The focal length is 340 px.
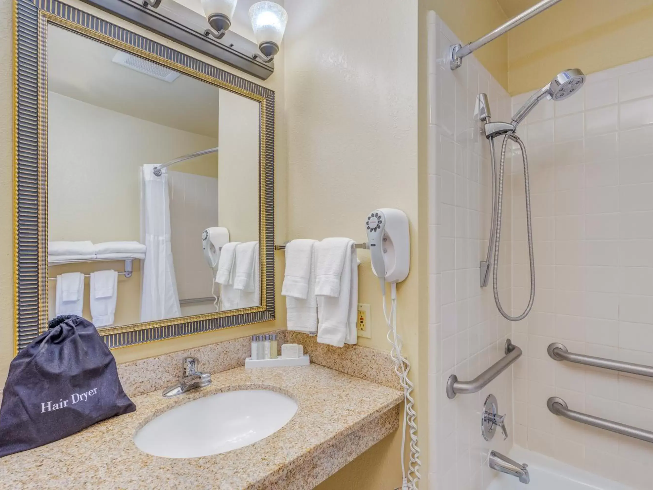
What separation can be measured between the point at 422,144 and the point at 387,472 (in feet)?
3.71

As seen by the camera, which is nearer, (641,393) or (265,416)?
(265,416)

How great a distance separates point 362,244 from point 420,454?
2.36 ft

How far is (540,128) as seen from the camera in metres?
1.61

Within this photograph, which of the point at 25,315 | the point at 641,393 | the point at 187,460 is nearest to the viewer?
the point at 187,460

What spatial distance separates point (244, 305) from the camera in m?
1.39

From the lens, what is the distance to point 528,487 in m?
1.49

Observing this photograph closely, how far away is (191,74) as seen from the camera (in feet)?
4.14

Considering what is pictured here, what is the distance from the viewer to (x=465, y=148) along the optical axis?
130 centimetres

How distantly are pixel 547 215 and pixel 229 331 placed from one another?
1549 mm

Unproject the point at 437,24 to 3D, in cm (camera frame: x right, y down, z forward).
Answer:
(38, -75, 113)

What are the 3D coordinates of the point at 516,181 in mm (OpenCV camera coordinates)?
(969, -323, 1684)

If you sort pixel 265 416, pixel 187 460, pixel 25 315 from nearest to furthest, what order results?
pixel 187 460
pixel 25 315
pixel 265 416

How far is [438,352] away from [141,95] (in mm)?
1327

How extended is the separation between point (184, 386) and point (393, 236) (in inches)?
32.8

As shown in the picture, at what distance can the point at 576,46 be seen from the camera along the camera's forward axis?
1.51 meters

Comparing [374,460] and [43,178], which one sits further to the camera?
[374,460]

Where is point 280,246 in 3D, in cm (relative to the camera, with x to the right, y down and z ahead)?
(-20, 0, 148)

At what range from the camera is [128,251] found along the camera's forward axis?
3.63 ft

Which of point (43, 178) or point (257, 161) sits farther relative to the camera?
point (257, 161)

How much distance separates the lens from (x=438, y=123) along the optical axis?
113cm

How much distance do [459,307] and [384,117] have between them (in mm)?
745

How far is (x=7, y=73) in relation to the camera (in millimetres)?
906
